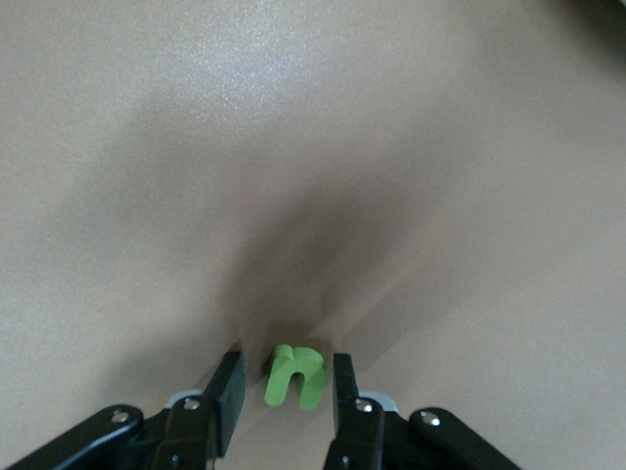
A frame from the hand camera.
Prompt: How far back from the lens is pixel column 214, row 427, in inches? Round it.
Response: The camera is 5 in from pixel column 214, row 427.

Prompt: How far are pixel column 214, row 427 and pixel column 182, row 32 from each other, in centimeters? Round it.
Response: My estimate is 13 cm.

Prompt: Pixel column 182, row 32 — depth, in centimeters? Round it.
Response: Approximately 12 cm.

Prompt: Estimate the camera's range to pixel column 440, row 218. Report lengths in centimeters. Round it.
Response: Around 15 cm.

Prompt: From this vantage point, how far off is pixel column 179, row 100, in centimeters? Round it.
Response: 13 cm from the camera.

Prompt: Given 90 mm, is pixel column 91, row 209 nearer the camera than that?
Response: Nope.

